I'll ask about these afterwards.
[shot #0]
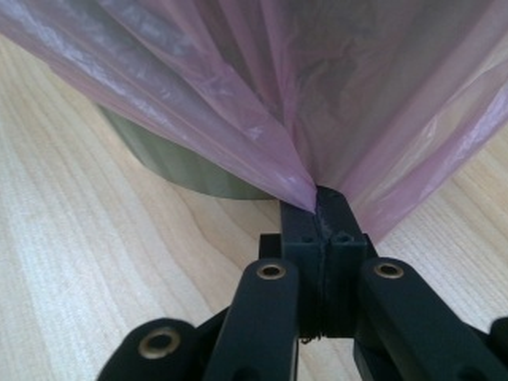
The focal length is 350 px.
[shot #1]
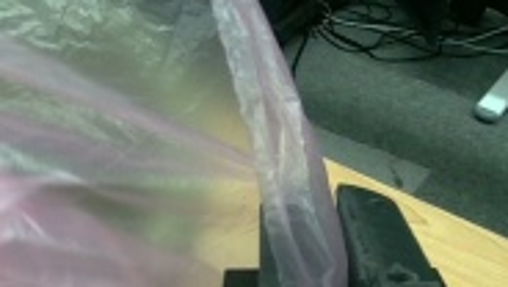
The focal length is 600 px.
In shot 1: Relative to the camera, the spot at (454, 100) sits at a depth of 164 cm.
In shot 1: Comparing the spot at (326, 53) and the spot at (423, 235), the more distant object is the spot at (326, 53).
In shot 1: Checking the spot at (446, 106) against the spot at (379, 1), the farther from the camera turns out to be the spot at (379, 1).
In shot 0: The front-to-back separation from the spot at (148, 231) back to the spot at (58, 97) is 4 cm.
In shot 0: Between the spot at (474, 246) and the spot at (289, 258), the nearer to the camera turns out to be the spot at (289, 258).
